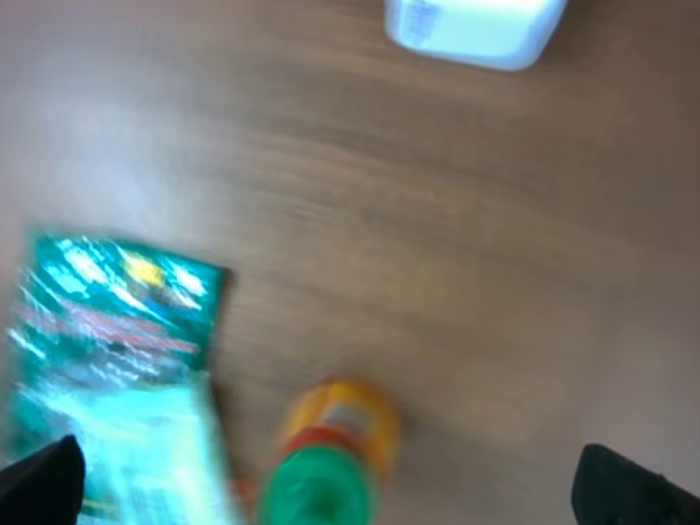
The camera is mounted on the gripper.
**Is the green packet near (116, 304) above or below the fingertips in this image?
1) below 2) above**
2

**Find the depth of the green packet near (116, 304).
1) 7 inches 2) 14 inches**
2

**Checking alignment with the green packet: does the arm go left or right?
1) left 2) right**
1

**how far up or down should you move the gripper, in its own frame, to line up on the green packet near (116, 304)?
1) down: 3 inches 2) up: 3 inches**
1

